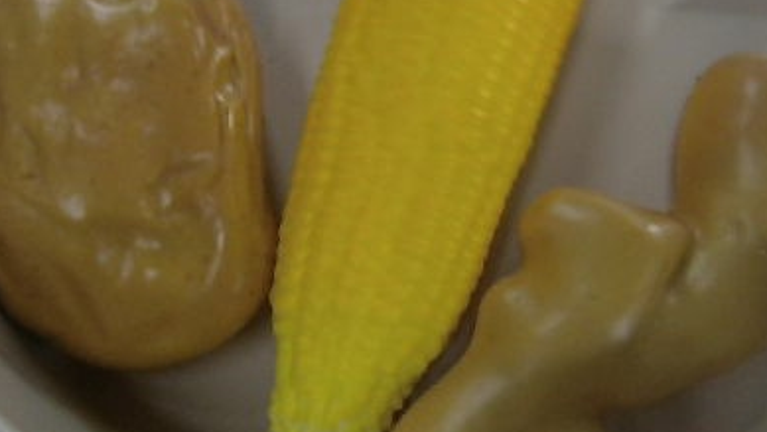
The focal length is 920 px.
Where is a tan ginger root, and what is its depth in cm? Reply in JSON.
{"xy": [627, 304], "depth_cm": 17.5}
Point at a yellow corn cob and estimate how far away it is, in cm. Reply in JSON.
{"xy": [458, 16], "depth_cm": 19.0}
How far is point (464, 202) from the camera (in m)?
0.19
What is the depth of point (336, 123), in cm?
18.9
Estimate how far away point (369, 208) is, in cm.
18.2
